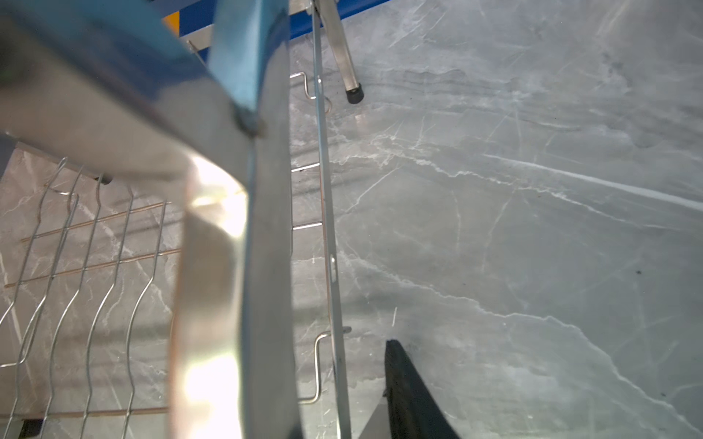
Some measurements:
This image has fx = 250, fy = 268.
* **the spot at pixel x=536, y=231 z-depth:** 15.9cm
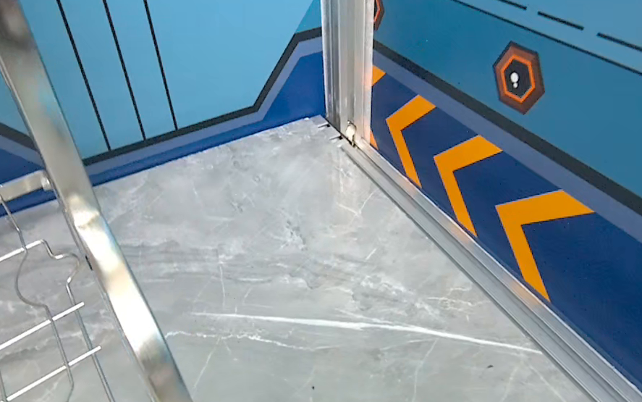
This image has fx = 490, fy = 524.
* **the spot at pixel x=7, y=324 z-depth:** 34.3cm
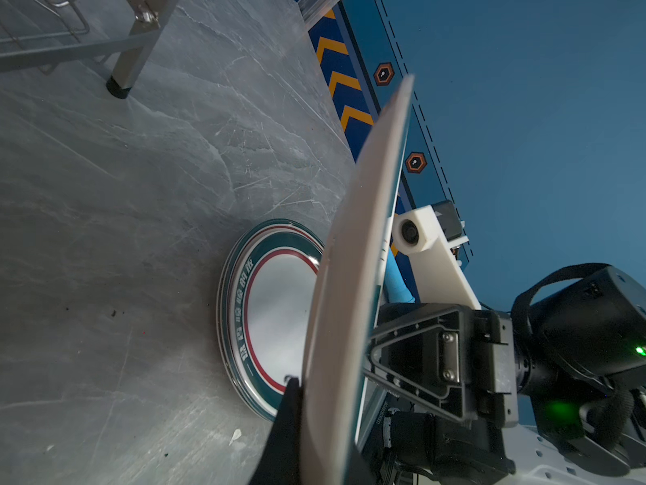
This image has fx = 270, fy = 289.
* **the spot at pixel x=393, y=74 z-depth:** 59.7cm
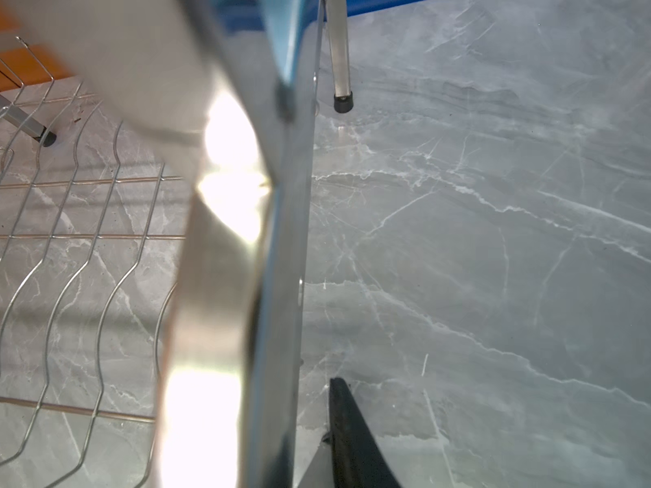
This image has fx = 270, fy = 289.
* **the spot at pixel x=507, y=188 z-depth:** 19.5cm
